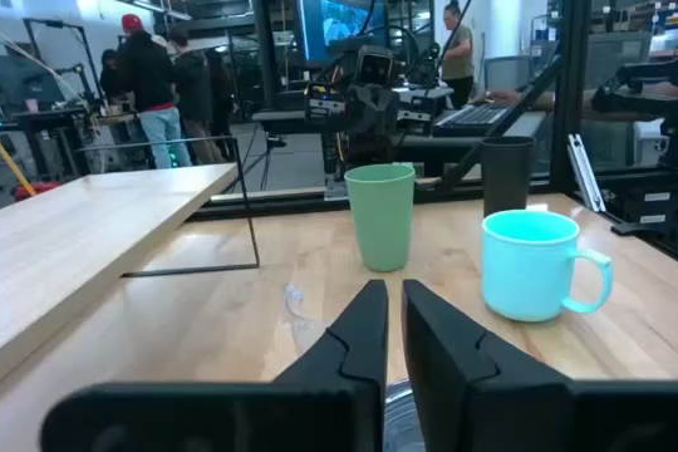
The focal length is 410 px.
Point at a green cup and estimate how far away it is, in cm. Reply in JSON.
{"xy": [381, 183], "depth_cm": 46.0}
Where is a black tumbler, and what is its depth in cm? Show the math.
Pixel: (506, 151)
Edges: (482, 177), (530, 177)
Span in pixels = 530 - 482 = 48 px
Actual span ≈ 6.5 cm
Distance from the camera = focal length × actual span / span in pixels = 410 × 6.5 / 48 = 55.5 cm
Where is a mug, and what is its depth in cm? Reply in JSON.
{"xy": [531, 252], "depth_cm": 35.3}
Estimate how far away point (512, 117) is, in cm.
70.4
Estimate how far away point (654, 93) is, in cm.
82.8
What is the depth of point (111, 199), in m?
0.39
